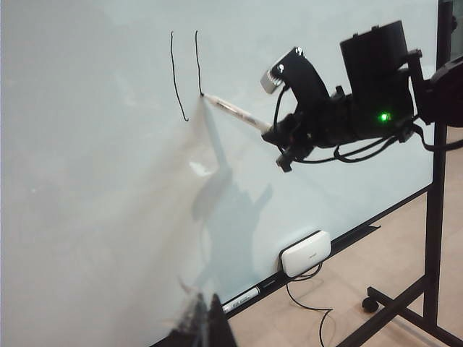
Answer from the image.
(1) Does the whiteboard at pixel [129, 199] lie closer than 20 cm to the tips of the claw? Return a boolean.
Solution: False
